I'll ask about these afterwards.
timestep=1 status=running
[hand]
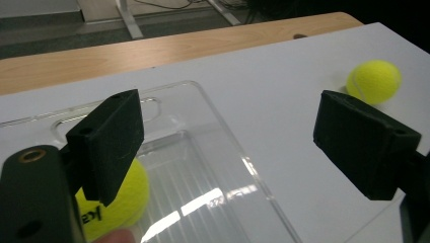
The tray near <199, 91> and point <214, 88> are 12 centimeters apart.
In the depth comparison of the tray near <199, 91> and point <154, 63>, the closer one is the tray near <199, 91>.
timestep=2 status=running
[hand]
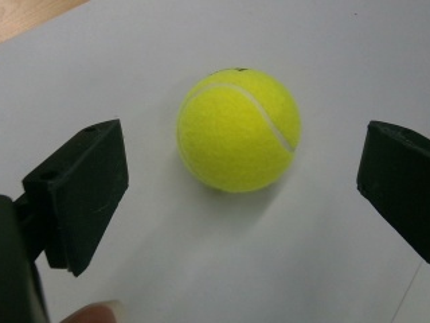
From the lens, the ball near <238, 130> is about 13 centimeters away.
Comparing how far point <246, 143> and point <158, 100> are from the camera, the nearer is point <246, 143>.
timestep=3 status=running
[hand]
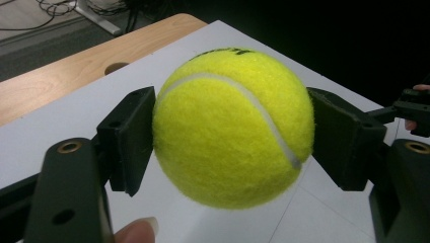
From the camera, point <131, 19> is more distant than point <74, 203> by 166 centimeters.
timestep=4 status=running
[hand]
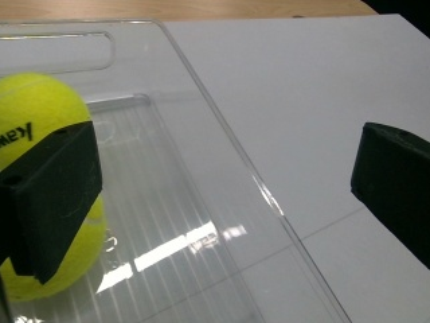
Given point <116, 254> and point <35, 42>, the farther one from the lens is point <35, 42>.
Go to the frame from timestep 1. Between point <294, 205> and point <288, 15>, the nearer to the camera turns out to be point <294, 205>.
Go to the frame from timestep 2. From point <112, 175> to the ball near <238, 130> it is 6 centimeters.
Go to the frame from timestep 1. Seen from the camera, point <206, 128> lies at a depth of 27 centimeters.
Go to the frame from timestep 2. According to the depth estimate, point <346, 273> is 17 centimeters from the camera.
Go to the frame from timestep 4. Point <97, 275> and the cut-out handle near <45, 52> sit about 22 centimeters from each other.
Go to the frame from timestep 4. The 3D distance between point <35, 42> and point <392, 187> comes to 33 centimeters.
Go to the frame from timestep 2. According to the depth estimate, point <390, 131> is 9 centimeters from the camera.
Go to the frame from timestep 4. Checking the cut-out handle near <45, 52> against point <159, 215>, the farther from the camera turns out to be the cut-out handle near <45, 52>.
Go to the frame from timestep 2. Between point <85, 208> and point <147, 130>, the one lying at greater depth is point <147, 130>.
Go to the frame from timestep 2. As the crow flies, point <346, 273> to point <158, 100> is 16 centimeters.
